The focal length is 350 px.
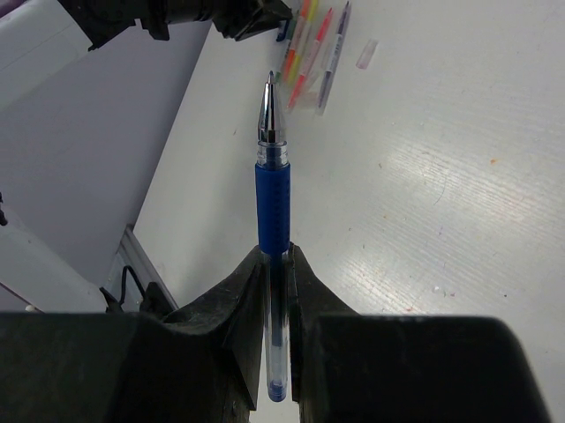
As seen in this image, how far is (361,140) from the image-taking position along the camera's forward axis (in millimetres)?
391

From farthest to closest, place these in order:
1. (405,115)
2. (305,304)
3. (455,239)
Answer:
(405,115), (455,239), (305,304)

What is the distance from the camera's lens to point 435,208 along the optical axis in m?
0.322

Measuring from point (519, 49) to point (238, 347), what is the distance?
0.351 meters

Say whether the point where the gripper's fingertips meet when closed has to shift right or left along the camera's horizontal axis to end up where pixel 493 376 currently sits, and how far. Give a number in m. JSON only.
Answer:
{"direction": "right", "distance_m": 0.023}

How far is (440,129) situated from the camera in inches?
13.02

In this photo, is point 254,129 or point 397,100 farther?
point 254,129

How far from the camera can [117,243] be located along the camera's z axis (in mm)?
795

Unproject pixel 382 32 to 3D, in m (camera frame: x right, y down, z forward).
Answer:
(0.107, -0.204, 0.393)

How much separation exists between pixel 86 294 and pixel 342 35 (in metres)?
0.475

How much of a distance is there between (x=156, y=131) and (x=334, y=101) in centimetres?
45.2

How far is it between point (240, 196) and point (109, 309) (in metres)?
0.253

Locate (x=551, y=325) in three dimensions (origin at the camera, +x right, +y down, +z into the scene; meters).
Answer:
(0.192, 0.085, 0.251)

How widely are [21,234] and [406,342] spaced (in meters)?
0.467

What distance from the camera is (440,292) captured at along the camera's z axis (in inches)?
12.09

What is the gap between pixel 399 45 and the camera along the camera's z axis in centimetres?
37.5

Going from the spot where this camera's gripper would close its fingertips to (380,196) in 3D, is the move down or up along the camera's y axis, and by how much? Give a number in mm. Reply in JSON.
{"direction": "up", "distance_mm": 32}

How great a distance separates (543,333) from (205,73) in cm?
64.2

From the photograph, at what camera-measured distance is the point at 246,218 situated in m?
0.507

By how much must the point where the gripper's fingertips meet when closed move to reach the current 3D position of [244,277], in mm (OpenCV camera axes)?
(-8, 1, -48)

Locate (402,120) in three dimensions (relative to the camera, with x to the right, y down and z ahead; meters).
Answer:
(0.117, -0.093, 0.359)

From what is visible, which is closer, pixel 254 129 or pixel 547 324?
pixel 547 324

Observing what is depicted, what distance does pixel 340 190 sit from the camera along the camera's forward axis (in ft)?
1.313

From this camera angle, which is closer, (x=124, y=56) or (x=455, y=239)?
(x=455, y=239)

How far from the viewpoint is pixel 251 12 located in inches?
17.01

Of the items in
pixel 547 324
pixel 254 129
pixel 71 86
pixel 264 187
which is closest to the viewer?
pixel 264 187

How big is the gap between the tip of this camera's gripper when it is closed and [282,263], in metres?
0.031
